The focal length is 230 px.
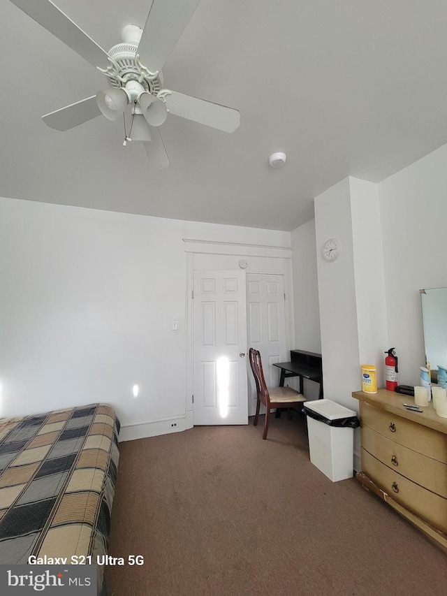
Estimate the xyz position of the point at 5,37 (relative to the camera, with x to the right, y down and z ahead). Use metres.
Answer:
(-1.00, -1.19, 1.05)

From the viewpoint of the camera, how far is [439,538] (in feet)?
4.44

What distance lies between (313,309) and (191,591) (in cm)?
279

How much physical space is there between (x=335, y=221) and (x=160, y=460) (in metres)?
2.97

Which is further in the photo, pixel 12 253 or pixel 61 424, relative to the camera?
pixel 12 253

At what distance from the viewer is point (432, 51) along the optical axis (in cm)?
115

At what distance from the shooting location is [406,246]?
203 centimetres

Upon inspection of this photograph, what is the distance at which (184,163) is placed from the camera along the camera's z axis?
1.96m

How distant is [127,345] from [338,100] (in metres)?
2.94

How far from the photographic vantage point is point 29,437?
1.91m

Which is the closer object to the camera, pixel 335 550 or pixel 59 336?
pixel 335 550

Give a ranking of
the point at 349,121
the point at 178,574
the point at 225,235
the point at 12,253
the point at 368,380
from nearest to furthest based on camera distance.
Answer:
the point at 178,574, the point at 349,121, the point at 368,380, the point at 12,253, the point at 225,235

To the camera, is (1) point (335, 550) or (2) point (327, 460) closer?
(1) point (335, 550)

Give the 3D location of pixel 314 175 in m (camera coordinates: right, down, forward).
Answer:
(0.85, -1.15, 2.15)

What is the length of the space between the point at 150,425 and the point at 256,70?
335 centimetres

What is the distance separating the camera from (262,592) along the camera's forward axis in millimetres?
1186

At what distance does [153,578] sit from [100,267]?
2.67 meters

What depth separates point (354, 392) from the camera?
199cm

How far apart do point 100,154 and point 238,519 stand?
2.92 metres

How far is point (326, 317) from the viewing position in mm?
2420

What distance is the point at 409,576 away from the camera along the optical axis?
125 cm

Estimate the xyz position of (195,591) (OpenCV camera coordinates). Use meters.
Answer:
(-0.14, 1.52, 1.19)

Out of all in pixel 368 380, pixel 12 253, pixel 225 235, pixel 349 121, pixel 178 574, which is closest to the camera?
pixel 178 574
